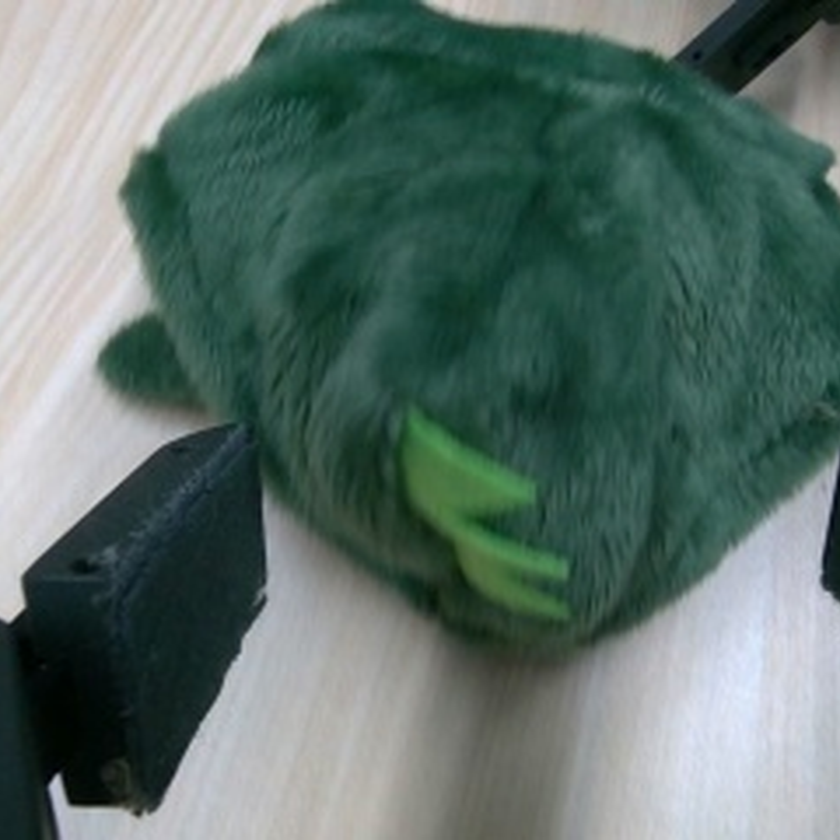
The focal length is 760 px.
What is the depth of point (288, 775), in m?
0.146
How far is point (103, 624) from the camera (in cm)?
6.5
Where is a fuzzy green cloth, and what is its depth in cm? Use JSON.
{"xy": [509, 253], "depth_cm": 11.9}
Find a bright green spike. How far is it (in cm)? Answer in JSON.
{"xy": [467, 488], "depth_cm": 11.6}
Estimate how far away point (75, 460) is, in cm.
17.3
